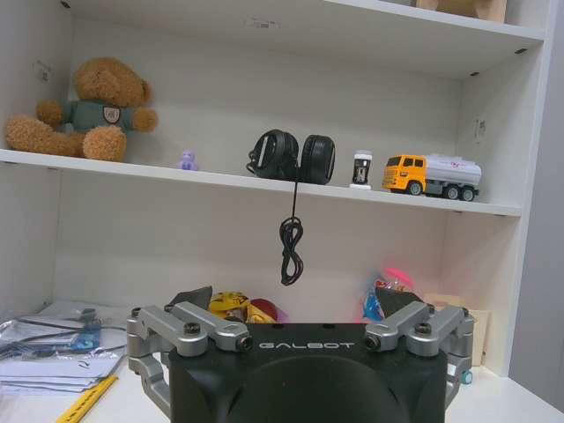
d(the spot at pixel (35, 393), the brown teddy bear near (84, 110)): 51 cm
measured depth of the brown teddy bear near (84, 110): 70 cm
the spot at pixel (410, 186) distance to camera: 71 cm
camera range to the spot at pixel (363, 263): 89 cm
